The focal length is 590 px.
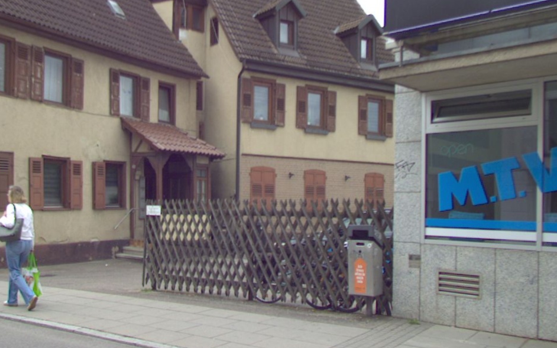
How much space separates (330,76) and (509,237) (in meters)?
15.3

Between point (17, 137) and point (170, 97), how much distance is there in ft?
21.6

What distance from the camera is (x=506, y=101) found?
7293 mm

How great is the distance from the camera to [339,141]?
73.9 ft

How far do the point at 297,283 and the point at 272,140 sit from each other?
40.0 feet

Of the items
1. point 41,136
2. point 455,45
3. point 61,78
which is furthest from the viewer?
point 61,78

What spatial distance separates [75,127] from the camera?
15.5 metres

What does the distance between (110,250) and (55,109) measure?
13.9 feet

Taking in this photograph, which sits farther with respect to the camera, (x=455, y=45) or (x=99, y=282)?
(x=99, y=282)

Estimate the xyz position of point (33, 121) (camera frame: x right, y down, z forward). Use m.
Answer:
(-6.14, -1.30, 14.17)

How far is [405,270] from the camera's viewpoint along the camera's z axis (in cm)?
762

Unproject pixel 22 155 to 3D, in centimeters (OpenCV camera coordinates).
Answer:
(-630, -47, 1380)

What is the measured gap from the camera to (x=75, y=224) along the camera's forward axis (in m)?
15.4

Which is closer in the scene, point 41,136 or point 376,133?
point 41,136

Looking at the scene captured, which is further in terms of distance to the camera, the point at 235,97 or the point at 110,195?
the point at 235,97

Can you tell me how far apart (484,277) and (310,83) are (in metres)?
15.3

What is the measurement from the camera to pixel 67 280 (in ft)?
38.6

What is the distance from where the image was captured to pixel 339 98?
888 inches

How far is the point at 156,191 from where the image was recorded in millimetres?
18864

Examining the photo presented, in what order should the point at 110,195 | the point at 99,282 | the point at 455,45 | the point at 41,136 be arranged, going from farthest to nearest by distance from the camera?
1. the point at 110,195
2. the point at 41,136
3. the point at 99,282
4. the point at 455,45

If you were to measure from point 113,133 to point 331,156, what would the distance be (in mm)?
8601

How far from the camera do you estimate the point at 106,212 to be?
16.4 metres

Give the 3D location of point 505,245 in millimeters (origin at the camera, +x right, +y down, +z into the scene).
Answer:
(2454, 771, 6919)
